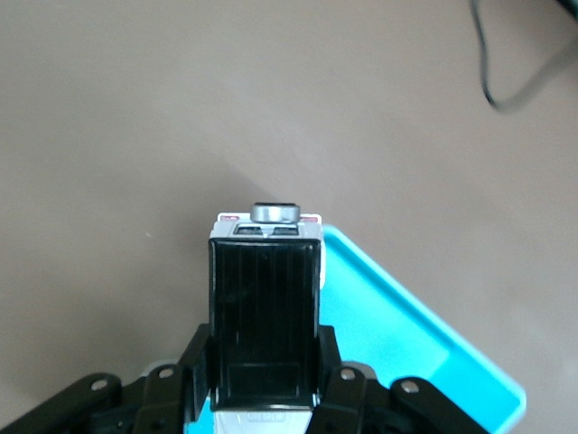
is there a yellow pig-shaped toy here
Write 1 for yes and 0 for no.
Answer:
0
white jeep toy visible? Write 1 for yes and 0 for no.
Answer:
1
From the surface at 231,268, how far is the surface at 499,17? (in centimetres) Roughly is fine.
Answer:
40 centimetres
